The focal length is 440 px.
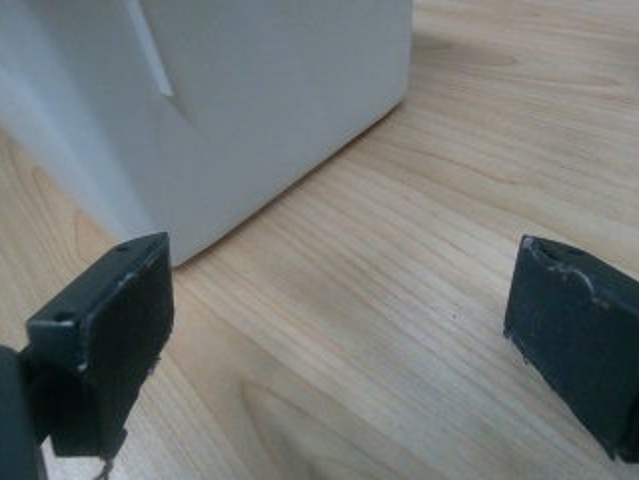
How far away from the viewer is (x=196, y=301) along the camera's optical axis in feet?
0.508

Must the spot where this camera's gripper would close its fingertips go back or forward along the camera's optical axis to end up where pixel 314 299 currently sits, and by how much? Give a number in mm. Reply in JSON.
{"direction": "forward", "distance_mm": 37}

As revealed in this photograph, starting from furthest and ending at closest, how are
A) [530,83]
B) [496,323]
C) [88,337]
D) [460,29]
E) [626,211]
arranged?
[460,29]
[530,83]
[626,211]
[496,323]
[88,337]

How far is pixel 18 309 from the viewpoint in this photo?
0.162 m

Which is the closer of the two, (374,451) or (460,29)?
(374,451)

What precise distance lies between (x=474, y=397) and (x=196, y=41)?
0.413 ft

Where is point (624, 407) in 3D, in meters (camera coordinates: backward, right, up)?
(-0.068, 0.046, -0.025)

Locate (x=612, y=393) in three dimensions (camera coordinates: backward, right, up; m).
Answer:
(-0.070, 0.046, -0.024)

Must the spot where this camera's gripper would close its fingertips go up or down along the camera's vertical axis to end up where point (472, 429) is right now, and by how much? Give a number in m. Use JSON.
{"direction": "down", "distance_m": 0.043}

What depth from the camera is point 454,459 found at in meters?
0.111

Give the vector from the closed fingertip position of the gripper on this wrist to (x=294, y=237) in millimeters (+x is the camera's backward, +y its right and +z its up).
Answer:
(-59, -13, 8)

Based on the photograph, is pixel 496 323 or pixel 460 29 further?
pixel 460 29

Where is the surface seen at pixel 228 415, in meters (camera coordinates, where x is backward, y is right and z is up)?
(-0.125, -0.027, -0.051)

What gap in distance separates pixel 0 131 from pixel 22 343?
0.185m

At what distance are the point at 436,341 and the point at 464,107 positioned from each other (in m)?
0.135

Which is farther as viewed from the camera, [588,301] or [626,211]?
[626,211]

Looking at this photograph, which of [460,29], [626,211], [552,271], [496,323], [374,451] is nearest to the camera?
[552,271]

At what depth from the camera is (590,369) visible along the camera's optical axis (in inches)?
2.95

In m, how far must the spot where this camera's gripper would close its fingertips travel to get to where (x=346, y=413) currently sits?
0.043

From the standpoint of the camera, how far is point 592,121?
20.0cm

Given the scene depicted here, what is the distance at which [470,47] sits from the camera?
0.866 feet

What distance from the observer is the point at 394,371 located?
0.129 meters

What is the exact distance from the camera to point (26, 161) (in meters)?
0.235

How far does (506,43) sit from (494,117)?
82 millimetres

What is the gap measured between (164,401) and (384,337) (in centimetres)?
7.0

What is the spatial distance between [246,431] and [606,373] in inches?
3.51

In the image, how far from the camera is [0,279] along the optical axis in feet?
0.572
